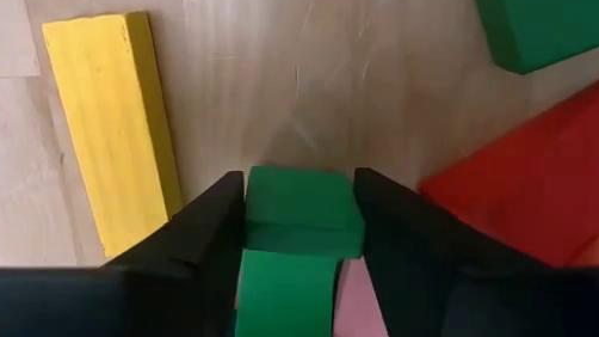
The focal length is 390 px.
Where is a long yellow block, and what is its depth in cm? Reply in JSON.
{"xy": [99, 46], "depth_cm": 9.7}
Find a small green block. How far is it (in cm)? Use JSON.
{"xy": [288, 280], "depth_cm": 11.0}
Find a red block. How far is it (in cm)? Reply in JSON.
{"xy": [539, 189], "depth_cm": 9.5}
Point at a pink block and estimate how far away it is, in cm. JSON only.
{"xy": [359, 320], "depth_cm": 11.7}
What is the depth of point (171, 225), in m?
0.07
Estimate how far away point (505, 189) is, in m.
0.10
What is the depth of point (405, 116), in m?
0.11
